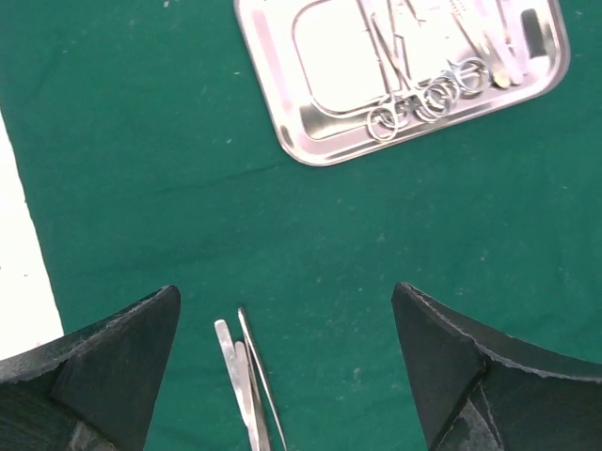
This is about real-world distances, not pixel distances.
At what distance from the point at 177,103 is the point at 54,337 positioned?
217 millimetres

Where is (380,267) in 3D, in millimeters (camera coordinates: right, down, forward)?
(61, 32, 307)

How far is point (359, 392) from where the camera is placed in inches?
12.29

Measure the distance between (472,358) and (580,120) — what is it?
32.2 cm

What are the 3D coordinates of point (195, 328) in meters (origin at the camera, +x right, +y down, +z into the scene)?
(-0.093, 0.083, 0.303)

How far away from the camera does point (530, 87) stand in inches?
11.86

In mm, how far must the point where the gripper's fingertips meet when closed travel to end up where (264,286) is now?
159

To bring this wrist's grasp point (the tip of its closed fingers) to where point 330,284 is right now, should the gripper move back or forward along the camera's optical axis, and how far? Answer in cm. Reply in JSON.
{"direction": "forward", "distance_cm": 15.8}

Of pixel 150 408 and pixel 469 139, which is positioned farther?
pixel 469 139

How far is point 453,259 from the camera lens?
0.310 m

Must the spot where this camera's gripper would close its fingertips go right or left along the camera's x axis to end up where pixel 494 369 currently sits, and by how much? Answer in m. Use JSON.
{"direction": "right", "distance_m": 0.045}

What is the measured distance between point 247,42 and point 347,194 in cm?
14.4

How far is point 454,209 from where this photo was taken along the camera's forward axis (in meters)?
0.307

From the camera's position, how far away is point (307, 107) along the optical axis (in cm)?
29.4

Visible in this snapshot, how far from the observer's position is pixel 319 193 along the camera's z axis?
0.301 meters

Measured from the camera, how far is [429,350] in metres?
0.107

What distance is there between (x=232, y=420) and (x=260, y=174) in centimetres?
20.8

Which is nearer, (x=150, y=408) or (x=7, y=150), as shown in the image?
(x=150, y=408)

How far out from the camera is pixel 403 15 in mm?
294

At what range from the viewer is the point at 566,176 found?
1.017ft

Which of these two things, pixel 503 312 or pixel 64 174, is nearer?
pixel 64 174

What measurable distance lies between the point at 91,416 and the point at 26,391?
0.025 m

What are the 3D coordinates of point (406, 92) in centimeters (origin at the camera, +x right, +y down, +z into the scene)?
(8.1, -11.1, 29.7)

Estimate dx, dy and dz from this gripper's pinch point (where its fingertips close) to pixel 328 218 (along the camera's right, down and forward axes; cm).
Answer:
(2.6, -3.3, 15.4)

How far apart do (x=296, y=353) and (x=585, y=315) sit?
254mm
